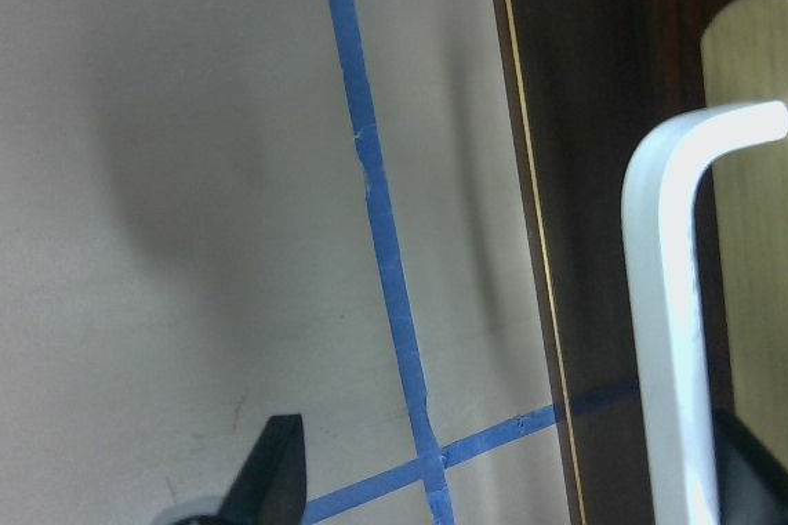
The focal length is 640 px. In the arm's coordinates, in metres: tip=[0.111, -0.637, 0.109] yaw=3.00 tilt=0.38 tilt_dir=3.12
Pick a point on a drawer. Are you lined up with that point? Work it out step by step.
Drawer: at (594, 138)
Going straight down, the gripper lands at: (376, 320)
Gap right in the picture: about 0.061 m
Gap up in the picture: about 0.072 m
Picture right, in the arm's axes = (cos(yaw), sin(yaw)) = (cos(3.00), sin(3.00)) = (-0.990, 0.141)
Picture up, in the arm's axes = (-sin(yaw), cos(yaw)) = (-0.141, -0.990)
Move = gap right * picture right + gap up * picture up = 0.061 * (-0.990, 0.141) + 0.072 * (-0.141, -0.990) = (-0.071, -0.063) m
Goal = tip + move = (0.111, -0.637) + (-0.071, -0.063) = (0.040, -0.700) m
Length of the move = sqrt((-0.071)^2 + (-0.063)^2) = 0.095 m
Lined up (within 0.02 m)? 0.095 >= 0.02, so no
